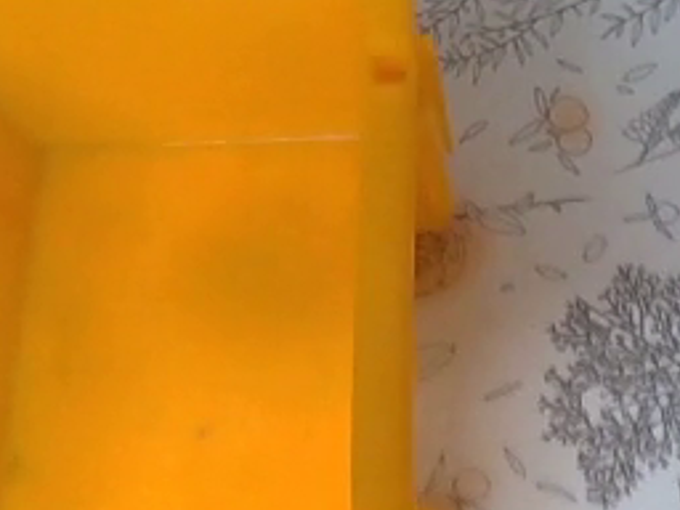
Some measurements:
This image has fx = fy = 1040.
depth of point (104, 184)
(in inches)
11.0

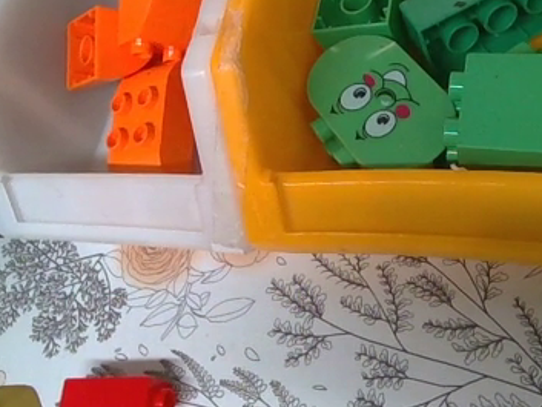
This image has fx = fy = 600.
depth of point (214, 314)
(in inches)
9.3

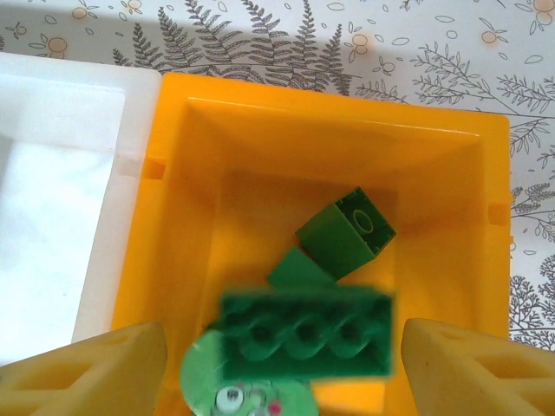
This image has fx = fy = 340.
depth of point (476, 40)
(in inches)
8.0

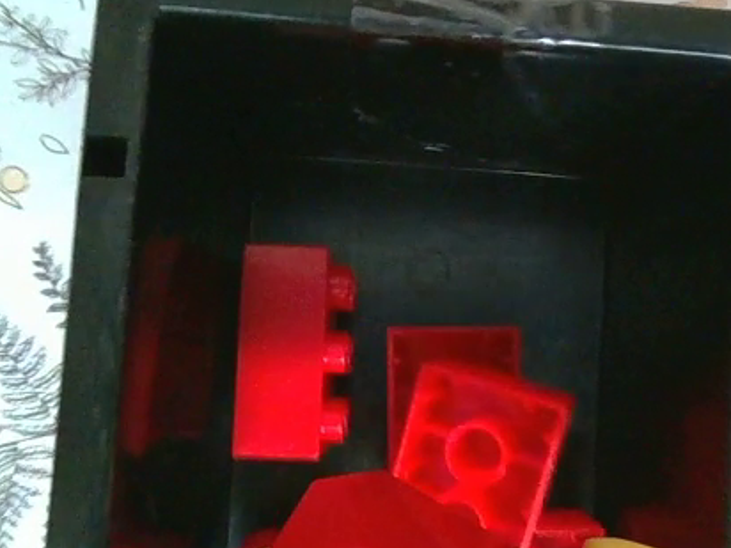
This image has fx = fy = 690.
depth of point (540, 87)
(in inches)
5.3

